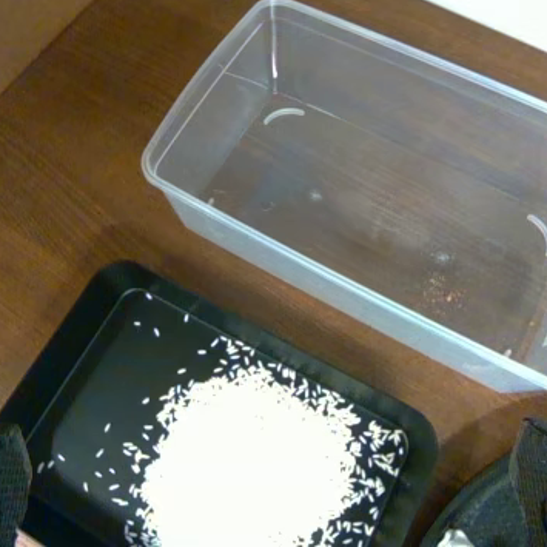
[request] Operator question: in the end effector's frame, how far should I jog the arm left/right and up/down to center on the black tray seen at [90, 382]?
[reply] 5.5 in left, then 6.8 in down
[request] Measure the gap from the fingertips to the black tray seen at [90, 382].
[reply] 12.8 in
